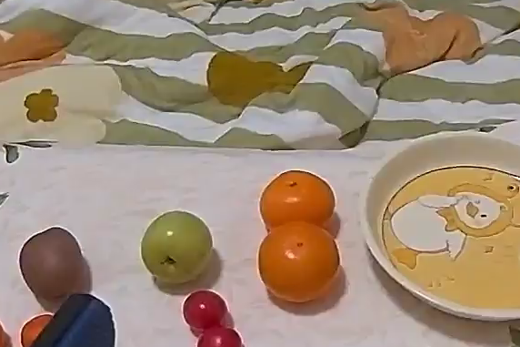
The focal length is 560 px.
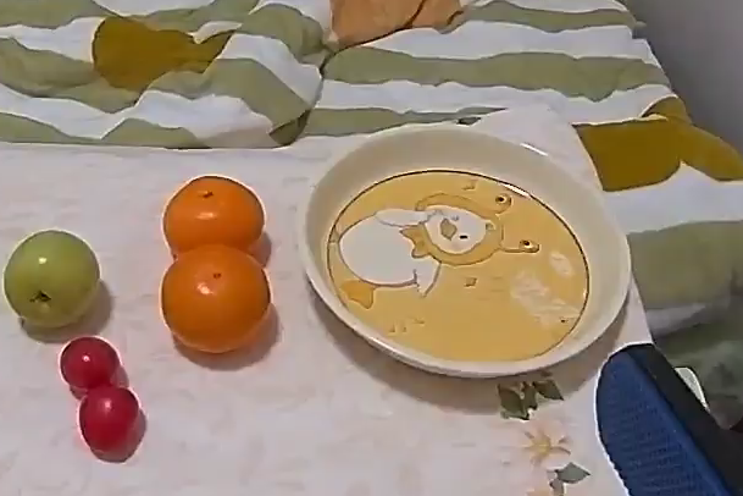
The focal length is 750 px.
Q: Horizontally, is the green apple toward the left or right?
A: left
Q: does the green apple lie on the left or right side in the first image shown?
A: left
